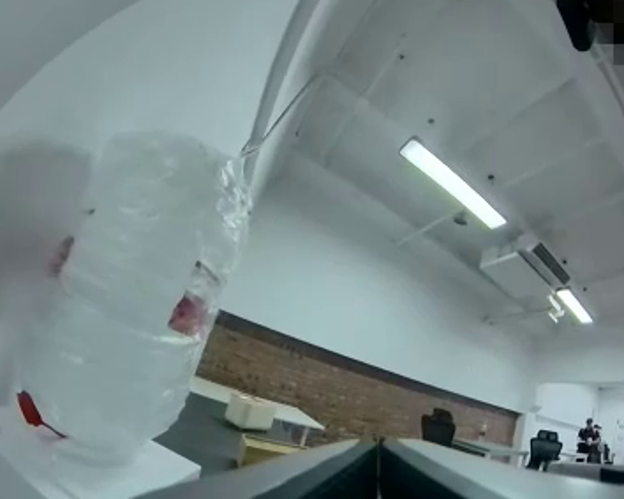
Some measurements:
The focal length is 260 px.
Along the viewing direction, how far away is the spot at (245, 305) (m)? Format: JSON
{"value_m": 2.48}
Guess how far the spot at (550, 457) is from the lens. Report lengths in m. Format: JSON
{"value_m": 1.89}
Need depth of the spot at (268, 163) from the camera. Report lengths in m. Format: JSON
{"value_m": 2.15}
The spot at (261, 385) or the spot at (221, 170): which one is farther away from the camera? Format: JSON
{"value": "spot at (261, 385)"}
